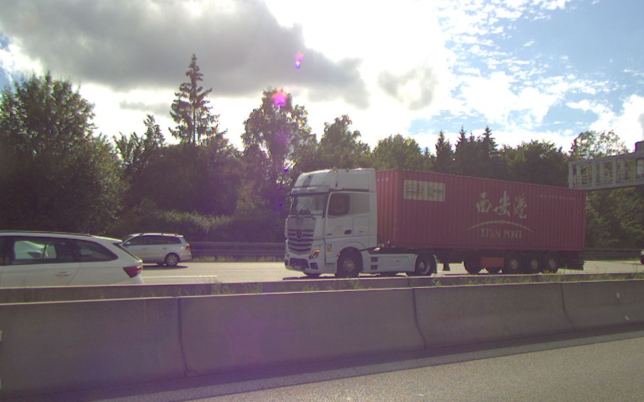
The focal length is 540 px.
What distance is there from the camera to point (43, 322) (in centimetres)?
497

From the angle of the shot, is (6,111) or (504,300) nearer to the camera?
(504,300)

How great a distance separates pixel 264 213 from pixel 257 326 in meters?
32.7

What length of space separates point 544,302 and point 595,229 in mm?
58533

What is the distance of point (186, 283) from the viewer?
7.03 meters

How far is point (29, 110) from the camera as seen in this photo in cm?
3015

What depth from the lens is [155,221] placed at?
34904mm

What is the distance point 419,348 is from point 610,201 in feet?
229

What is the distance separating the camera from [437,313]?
26.2 ft

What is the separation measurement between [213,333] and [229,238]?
102ft

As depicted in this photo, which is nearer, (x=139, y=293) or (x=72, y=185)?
(x=139, y=293)

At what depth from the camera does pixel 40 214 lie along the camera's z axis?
31.3m

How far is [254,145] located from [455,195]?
117ft

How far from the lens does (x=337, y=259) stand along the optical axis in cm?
1937

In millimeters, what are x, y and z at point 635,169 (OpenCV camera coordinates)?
(26427, -2428, 49048)

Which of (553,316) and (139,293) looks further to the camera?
(553,316)

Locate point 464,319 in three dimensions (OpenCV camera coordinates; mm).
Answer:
(2121, 1721, 8284)

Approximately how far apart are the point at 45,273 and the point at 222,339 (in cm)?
316

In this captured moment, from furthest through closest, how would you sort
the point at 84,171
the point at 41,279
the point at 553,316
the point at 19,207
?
the point at 84,171 → the point at 19,207 → the point at 553,316 → the point at 41,279

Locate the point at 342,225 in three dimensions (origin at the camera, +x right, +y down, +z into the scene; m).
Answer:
(0.68, 0.82, 19.36)

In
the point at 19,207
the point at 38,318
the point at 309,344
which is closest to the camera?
the point at 38,318

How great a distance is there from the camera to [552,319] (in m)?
9.35

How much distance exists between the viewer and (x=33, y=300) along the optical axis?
5.04m
